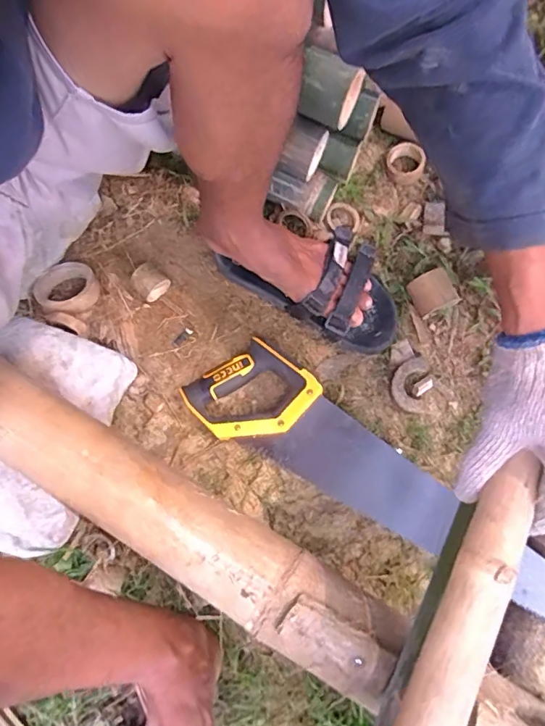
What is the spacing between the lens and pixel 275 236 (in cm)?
61.6

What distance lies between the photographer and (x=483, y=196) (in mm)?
347

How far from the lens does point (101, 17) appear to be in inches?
10.36

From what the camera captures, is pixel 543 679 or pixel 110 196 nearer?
pixel 543 679

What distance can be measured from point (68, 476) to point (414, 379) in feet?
1.418

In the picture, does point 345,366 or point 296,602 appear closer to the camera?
point 296,602

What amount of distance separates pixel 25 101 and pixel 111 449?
32.3 cm

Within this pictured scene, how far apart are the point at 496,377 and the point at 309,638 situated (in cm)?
27.3

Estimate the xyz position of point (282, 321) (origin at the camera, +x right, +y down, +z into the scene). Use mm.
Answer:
(14, -60, 709)

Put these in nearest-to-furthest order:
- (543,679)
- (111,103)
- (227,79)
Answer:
(227,79)
(111,103)
(543,679)

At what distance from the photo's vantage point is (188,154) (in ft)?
1.330

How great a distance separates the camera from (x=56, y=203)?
1.699ft

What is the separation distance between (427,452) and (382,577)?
0.163 metres

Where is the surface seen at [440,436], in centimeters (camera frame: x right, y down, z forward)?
(22.1, 9.7, 65.2)

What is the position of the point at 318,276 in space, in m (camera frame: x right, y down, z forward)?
(0.061, -0.115, 0.661)

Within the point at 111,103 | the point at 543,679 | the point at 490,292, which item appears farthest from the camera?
the point at 490,292

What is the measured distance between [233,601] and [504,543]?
9.52 inches

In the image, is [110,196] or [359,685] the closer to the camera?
[359,685]

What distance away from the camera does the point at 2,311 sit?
500 mm

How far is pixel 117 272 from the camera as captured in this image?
0.722 m

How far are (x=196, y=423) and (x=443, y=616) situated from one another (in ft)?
1.290

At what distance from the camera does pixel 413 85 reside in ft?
1.155

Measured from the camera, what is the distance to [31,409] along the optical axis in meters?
0.510
